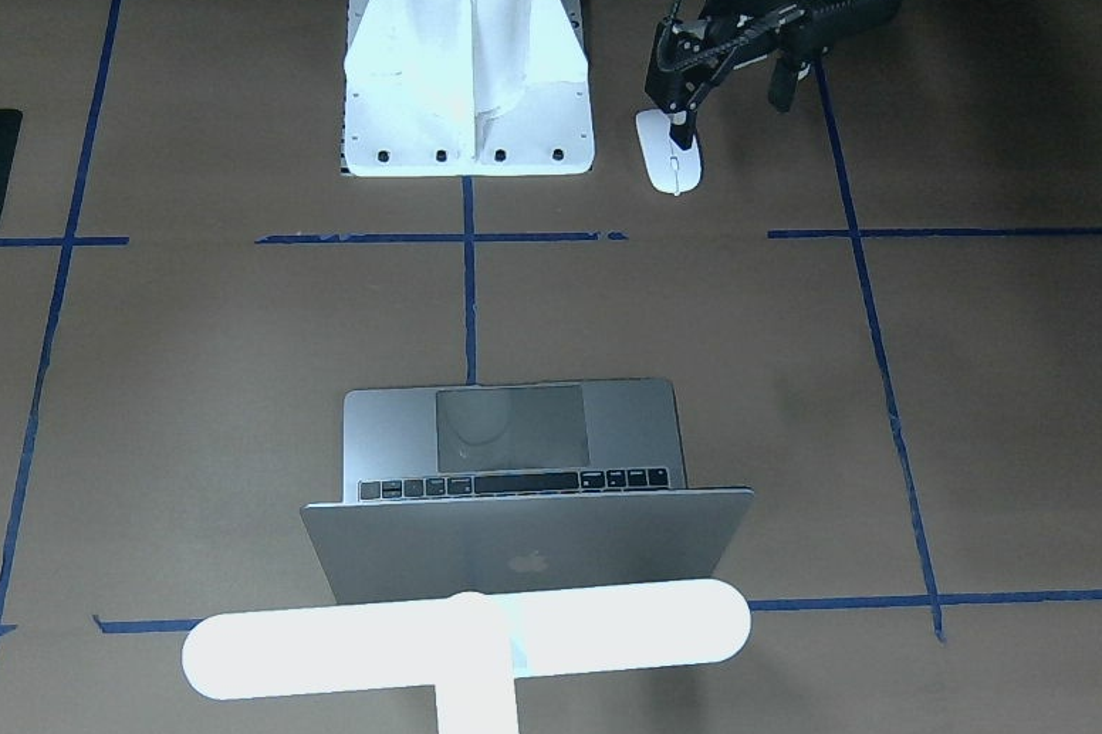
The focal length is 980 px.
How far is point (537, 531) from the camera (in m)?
0.69
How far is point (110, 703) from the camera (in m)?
0.79
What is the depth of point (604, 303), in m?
0.97
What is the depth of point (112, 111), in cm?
104.6
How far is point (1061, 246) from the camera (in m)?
1.02
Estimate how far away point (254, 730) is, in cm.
78.9
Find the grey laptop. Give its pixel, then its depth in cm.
(489, 487), 87.7 cm
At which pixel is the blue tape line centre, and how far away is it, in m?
(470, 298), 0.965 m
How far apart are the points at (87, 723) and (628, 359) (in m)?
0.57
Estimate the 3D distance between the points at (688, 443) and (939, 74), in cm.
58.0
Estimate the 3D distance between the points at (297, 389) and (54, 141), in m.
0.40
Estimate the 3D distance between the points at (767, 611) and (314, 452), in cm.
42.7
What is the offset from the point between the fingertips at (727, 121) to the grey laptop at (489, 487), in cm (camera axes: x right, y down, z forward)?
-19.2, 28.5, 11.0
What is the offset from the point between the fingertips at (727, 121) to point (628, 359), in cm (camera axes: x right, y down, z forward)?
-6.2, 16.1, 18.2
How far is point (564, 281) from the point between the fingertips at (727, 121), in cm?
25.8
